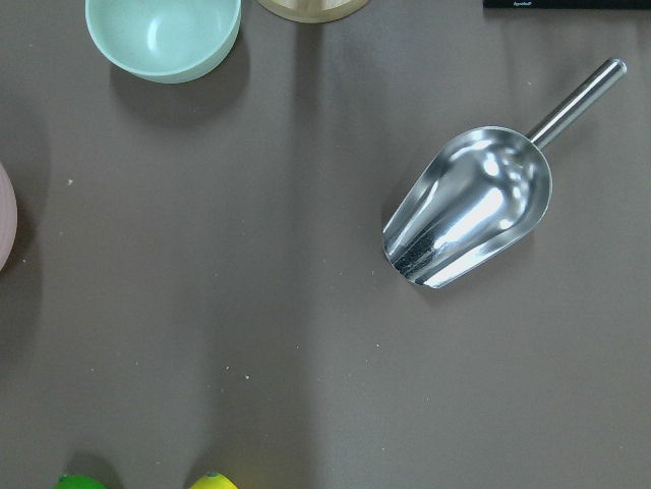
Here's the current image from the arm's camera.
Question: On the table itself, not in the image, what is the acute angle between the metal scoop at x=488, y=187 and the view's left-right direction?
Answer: 49°

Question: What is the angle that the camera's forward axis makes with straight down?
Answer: 7°

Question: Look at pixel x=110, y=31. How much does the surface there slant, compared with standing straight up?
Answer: 27°

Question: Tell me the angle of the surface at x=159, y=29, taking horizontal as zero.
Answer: 12°

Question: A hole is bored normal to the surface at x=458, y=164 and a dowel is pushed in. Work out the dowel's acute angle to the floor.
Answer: 63°

